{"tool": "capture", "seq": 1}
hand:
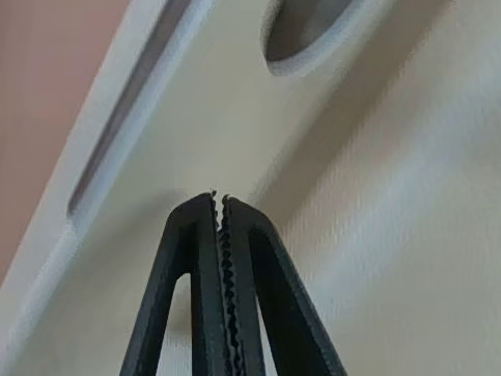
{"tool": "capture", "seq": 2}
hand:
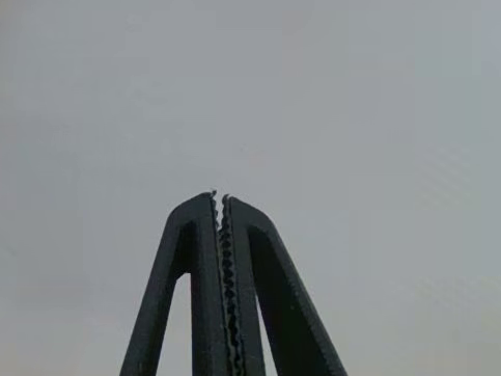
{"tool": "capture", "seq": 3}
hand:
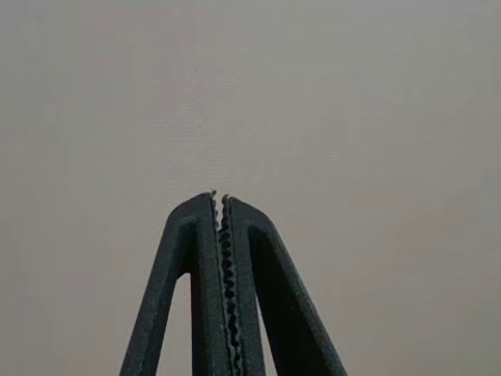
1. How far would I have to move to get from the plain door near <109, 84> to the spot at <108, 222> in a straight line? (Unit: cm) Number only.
12.6
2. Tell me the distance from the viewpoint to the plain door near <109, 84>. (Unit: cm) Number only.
50.6
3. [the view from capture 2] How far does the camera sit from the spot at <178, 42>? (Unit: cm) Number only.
16.5
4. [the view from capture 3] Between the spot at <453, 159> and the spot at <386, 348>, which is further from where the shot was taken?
spot at <386, 348>
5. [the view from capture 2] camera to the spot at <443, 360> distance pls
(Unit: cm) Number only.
16.5
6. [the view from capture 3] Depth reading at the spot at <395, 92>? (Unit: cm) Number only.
52.1
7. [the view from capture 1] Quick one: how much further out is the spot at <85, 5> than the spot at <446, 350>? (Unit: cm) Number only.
19.7
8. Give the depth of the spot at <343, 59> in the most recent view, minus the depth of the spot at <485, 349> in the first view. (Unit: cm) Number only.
32.4
